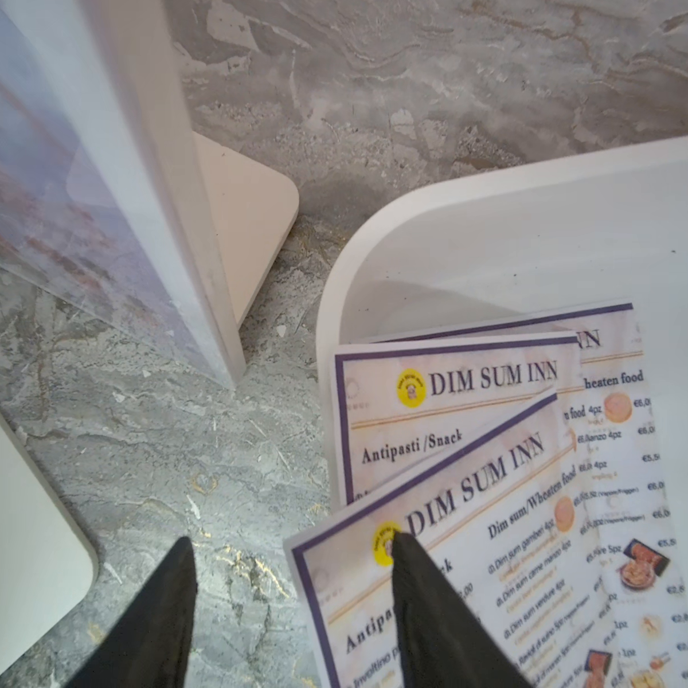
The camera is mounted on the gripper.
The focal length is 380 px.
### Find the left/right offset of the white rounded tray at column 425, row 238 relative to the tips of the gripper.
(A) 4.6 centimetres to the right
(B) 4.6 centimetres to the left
(A)

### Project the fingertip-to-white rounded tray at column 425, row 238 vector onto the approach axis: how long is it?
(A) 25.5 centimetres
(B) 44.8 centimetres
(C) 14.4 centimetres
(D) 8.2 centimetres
(D)

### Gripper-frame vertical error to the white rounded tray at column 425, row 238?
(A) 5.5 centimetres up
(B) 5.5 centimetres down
(A)

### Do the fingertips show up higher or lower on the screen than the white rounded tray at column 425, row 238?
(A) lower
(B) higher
(A)

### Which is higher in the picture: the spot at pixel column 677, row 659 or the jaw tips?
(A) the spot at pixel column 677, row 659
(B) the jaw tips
(B)

